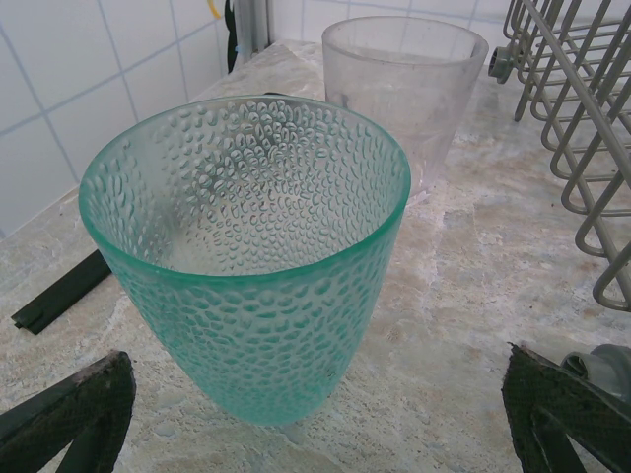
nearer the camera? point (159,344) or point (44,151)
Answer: Point (159,344), by the look of it.
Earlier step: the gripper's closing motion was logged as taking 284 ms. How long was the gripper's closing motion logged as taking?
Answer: 284 ms
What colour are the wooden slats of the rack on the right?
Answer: The rack on the right is made of grey wire, not wooden slats.
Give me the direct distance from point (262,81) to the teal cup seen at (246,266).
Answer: Just about 281 millimeters.
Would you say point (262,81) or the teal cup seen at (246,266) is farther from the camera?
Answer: Looks like point (262,81).
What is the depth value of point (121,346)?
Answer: I'd estimate 165 millimeters.
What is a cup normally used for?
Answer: Holding drinks
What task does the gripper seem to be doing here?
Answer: Picking up or placing a cup
